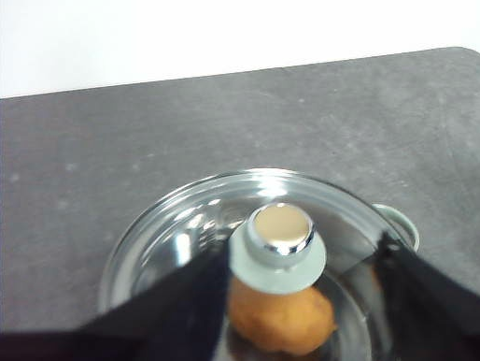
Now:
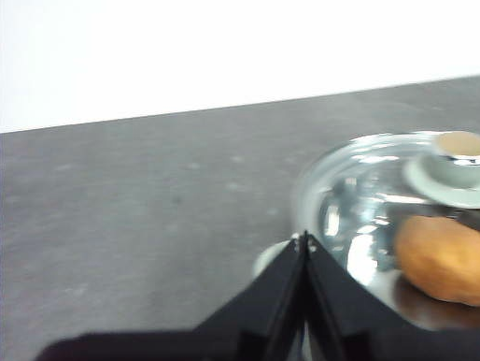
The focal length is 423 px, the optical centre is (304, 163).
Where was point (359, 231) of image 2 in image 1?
hidden
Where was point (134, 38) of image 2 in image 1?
out of view
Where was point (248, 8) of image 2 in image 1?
out of view
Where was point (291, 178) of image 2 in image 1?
[136, 190]
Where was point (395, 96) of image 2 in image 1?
[260, 84]
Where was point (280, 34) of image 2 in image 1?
[126, 10]
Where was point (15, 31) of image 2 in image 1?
out of view
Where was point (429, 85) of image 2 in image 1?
[295, 70]
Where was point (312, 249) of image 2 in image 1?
on the gripper
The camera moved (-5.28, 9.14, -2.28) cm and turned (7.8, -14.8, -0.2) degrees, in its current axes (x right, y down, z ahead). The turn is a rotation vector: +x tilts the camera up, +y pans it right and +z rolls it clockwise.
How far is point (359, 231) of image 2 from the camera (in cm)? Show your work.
Same point in image 1: hidden, so can't triangulate
Depth ≈ 41.1 cm
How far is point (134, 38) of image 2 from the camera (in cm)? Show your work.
Same point in image 1: out of view, so can't triangulate
Depth ≈ 70.9 cm
